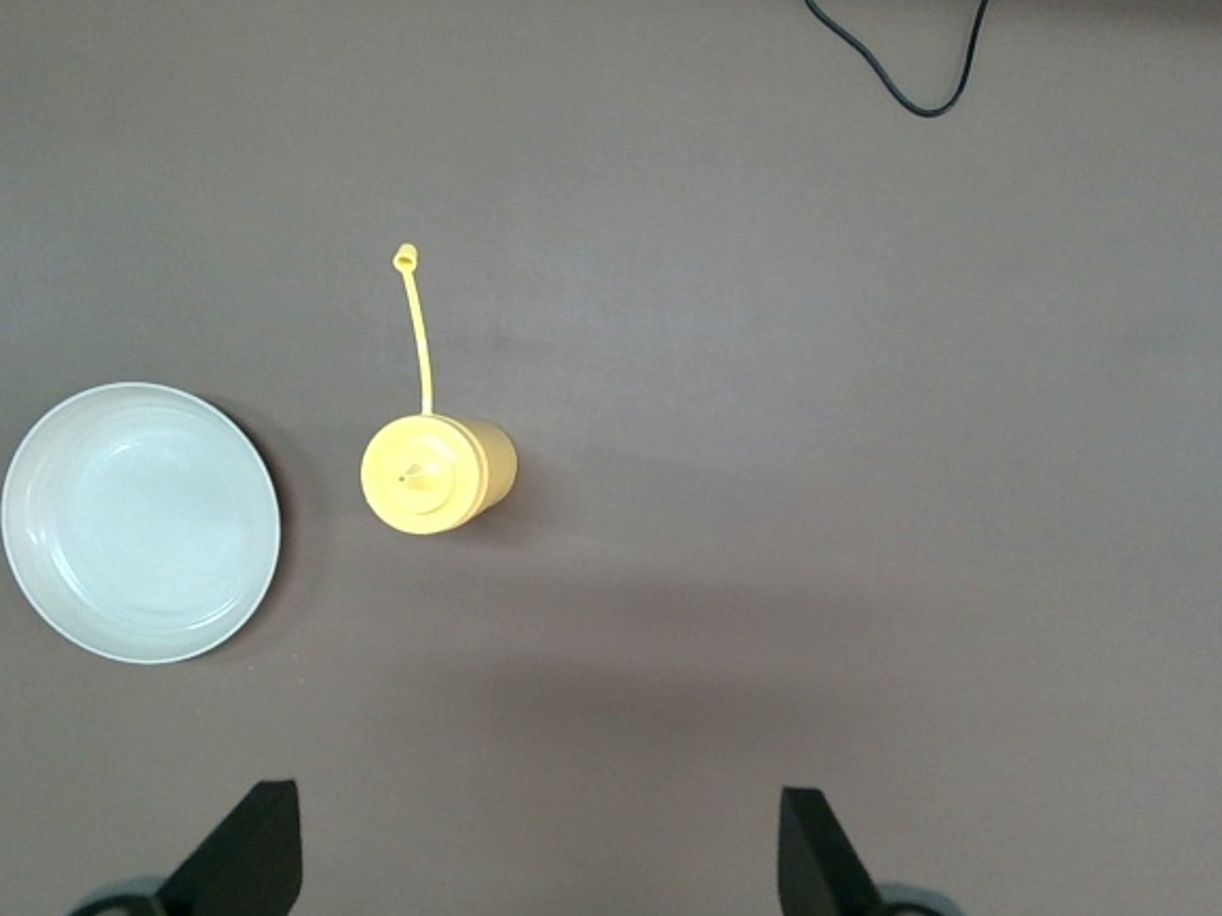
Q1. Before I do anything, I need to know how wide the cream plate at (138, 518) is. Use inches. Round it.
A1. around 8 in

